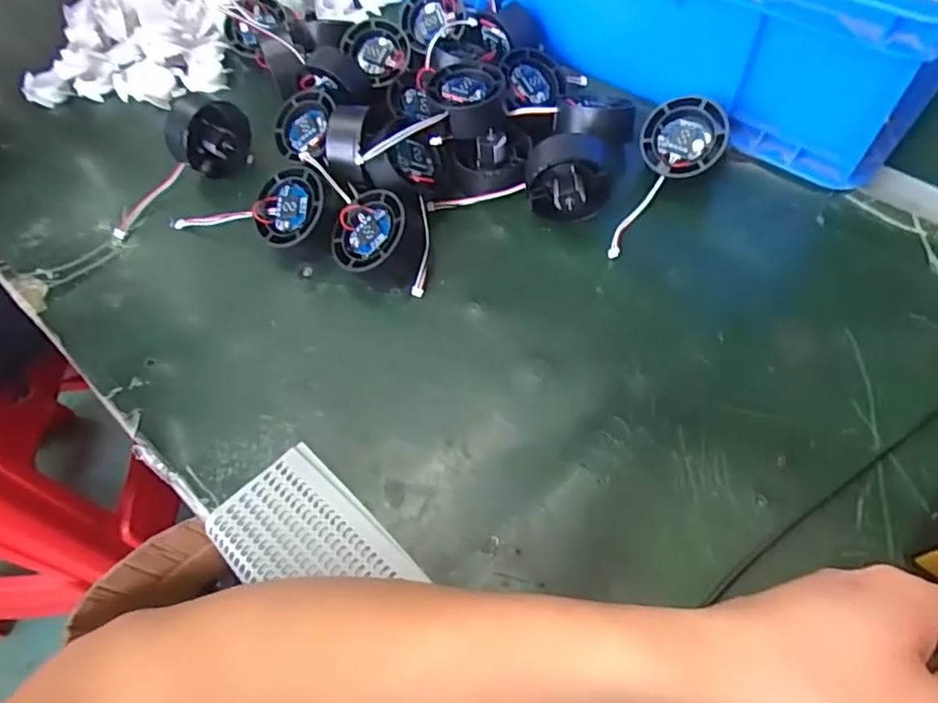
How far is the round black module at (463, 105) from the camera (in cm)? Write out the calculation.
Edge pixels: (426, 91), (505, 91)
Physical size ≈ 5.3 cm
Size in pixels = 505 − 426 = 79 px
Focal length ≈ 610 px
Distance from the camera = focal length × physical size ÷ size in pixels = 610 × 5.3 ÷ 79 = 40.9 cm
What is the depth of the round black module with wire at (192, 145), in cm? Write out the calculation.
Edge pixels: (113, 229), (250, 147)
Physical size ≈ 11.2 cm
Size in pixels = √((250 − 113)² + (229 − 147)²) = 160 px
Distance from the camera = focal length × physical size ÷ size in pixels = 610 × 11.2 ÷ 160 = 42.7 cm
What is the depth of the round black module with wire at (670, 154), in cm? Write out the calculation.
Edge pixels: (606, 253), (729, 135)
Physical size ≈ 11.0 cm
Size in pixels = √((729 − 606)² + (253 − 135)²) = 170 px
Distance from the camera = focal length × physical size ÷ size in pixels = 610 × 11.0 ÷ 170 = 39.5 cm
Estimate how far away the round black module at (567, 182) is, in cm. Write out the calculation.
Edge pixels: (525, 177), (617, 177)
Physical size ≈ 5.9 cm
Size in pixels = 617 − 525 = 92 px
Distance from the camera = focal length × physical size ÷ size in pixels = 610 × 5.9 ÷ 92 = 39.1 cm
